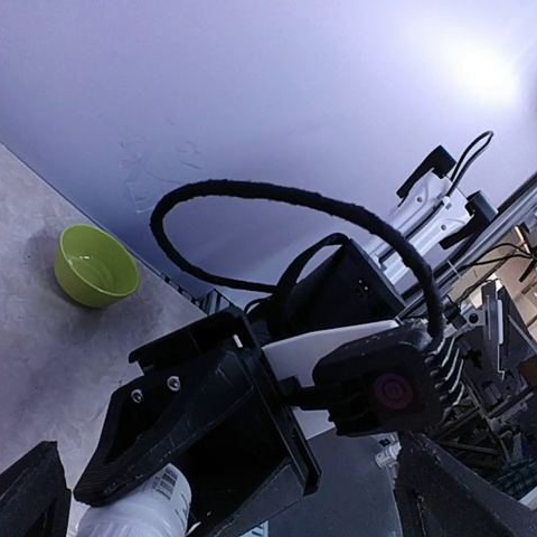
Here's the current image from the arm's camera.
depth from camera, the lime-green bowl @ (96, 271) vs the white bottle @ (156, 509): farther
In the image, the sideways direction away from the lime-green bowl @ (96, 271) for the gripper is right.
To line up with the gripper, the white bottle must be moved to the right in this image.
Vertical direction of the white bottle from the lime-green bowl @ (96, 271) in the frame: down
